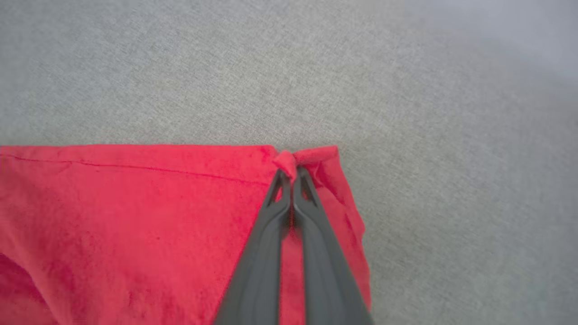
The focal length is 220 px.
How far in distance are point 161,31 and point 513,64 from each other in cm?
33.2

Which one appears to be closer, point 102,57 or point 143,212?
point 143,212

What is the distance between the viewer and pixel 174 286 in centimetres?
15.2

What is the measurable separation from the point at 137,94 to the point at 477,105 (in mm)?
294

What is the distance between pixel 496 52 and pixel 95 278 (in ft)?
1.287

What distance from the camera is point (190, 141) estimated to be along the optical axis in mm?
176

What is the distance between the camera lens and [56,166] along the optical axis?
16.2cm

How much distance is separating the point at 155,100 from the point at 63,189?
95 millimetres

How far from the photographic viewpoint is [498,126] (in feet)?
0.615

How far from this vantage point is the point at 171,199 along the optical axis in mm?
160

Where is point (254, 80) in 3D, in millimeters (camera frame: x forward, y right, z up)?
(184, -28, 67)

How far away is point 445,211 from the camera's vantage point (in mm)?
172

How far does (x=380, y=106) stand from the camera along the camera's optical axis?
0.184 m

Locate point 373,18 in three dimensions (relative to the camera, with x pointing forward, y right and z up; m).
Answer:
(0.203, 0.080, 0.133)

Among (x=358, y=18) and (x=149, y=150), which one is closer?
(x=149, y=150)

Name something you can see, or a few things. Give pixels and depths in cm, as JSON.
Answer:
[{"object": "stitched hem", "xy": [136, 164], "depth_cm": 16.4}]

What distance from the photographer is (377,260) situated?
16.5 centimetres
